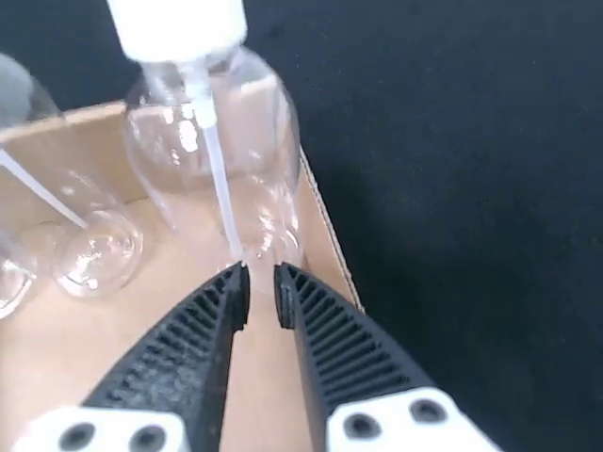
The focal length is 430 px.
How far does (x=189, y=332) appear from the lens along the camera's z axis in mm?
97

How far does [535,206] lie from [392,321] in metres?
0.078

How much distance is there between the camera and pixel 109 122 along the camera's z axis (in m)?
0.147

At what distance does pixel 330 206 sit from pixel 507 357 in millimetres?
85

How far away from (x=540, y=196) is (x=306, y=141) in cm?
10.1

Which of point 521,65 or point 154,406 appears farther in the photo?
point 521,65

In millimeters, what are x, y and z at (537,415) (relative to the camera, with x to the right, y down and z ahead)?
(80, 65, 143)

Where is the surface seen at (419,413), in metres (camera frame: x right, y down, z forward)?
(0.023, 0.035, 0.078)

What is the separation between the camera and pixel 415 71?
21.1 cm

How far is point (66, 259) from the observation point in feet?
0.558

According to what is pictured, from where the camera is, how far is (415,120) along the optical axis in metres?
0.198

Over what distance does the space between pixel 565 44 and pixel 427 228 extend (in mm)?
132

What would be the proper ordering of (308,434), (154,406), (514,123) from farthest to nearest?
1. (514,123)
2. (308,434)
3. (154,406)

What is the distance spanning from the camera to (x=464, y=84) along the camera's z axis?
20.6 centimetres

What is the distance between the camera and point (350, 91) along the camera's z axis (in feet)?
0.680

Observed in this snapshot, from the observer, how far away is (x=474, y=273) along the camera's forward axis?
16.4 centimetres

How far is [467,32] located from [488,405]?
17.9 centimetres

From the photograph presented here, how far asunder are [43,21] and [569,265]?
0.284 metres

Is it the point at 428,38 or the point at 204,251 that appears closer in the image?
the point at 204,251

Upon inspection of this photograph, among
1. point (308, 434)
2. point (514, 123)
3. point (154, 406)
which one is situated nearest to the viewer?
point (154, 406)

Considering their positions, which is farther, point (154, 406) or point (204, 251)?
point (204, 251)

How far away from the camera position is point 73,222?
6.81 inches

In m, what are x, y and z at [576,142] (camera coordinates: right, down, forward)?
(0.124, -0.035, 0.190)
